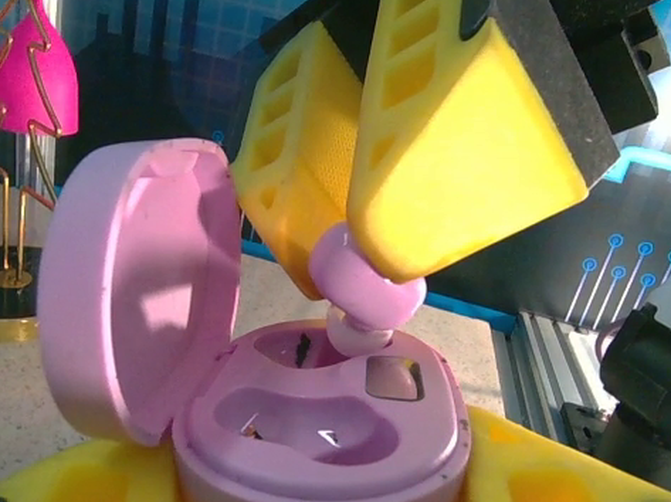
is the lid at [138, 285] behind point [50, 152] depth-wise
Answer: Nope
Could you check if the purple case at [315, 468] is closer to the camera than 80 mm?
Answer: Yep
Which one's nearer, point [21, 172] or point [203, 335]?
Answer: Point [203, 335]
